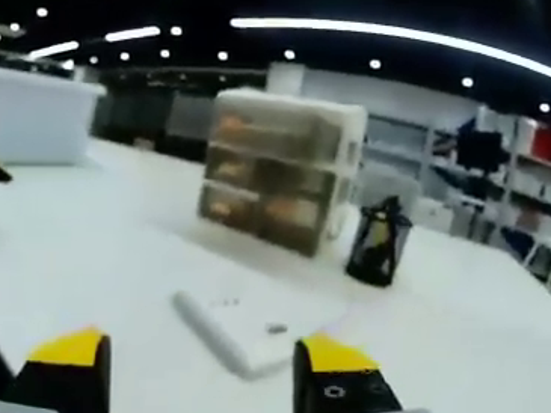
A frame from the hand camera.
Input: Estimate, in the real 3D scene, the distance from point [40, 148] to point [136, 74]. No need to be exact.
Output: Approx. 5.8 metres
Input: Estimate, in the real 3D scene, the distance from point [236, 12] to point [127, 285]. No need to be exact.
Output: Approx. 4.4 metres
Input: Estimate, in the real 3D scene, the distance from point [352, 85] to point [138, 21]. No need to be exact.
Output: Approx. 3.7 metres
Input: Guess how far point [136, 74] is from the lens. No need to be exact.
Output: Approx. 5.5 metres
